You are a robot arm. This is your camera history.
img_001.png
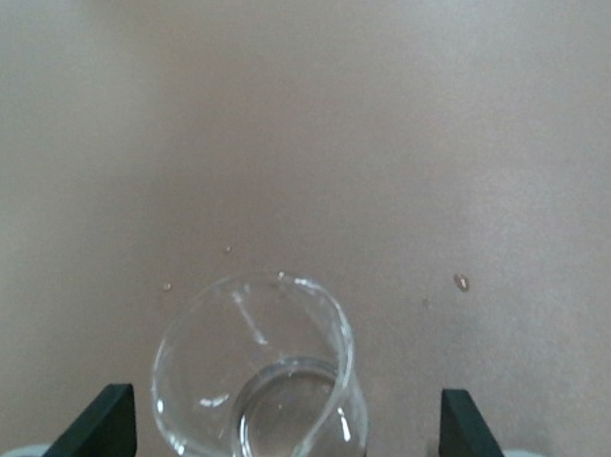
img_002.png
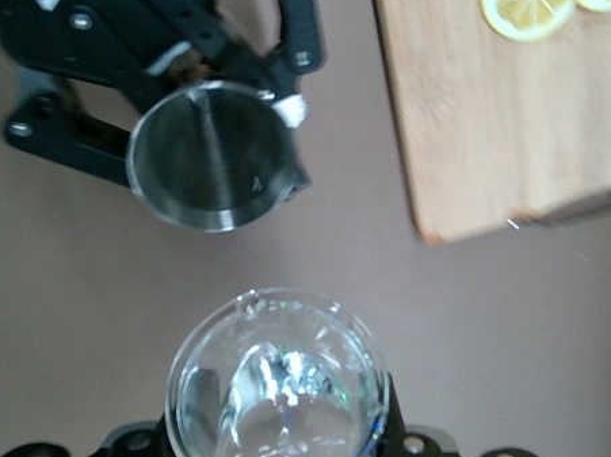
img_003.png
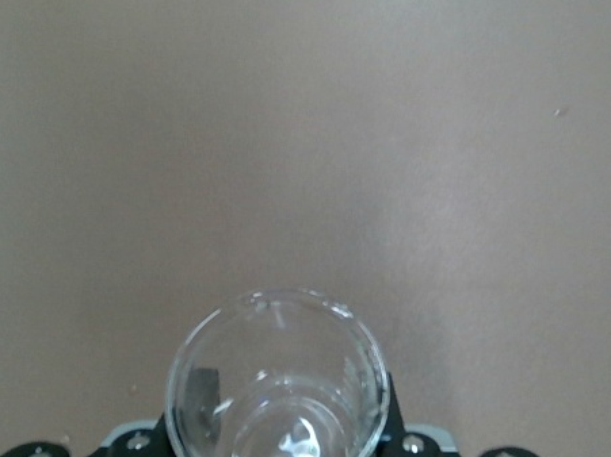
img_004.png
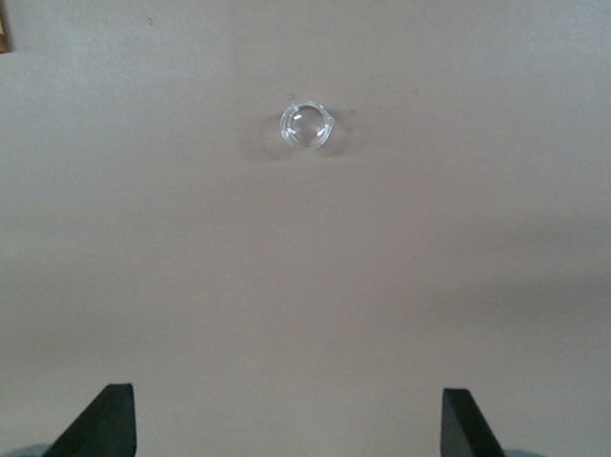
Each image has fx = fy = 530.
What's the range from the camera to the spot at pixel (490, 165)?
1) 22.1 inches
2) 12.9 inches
1
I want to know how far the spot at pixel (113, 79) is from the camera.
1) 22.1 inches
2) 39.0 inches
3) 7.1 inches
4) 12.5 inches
1
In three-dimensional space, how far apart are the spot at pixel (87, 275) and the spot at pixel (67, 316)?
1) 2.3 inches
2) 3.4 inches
1
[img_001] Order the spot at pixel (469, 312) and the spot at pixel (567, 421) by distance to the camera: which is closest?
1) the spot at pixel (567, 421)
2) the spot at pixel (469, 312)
1
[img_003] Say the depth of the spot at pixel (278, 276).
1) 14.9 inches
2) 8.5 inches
2
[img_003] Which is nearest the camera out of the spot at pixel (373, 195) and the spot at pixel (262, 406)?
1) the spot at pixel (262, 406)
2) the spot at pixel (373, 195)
1
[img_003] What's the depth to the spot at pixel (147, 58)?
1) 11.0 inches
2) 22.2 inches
1
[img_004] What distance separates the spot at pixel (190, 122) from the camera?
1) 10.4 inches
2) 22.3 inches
2
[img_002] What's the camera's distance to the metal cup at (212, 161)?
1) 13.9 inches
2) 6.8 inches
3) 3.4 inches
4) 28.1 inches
2
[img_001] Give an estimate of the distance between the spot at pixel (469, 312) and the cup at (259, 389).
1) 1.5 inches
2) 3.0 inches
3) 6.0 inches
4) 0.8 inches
2
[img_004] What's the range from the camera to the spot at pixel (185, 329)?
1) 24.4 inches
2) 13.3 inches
1
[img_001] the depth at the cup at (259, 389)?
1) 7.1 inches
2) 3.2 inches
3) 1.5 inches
1
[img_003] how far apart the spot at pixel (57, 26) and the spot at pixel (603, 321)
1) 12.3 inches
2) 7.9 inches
1
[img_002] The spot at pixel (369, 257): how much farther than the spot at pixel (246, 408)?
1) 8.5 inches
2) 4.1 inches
1
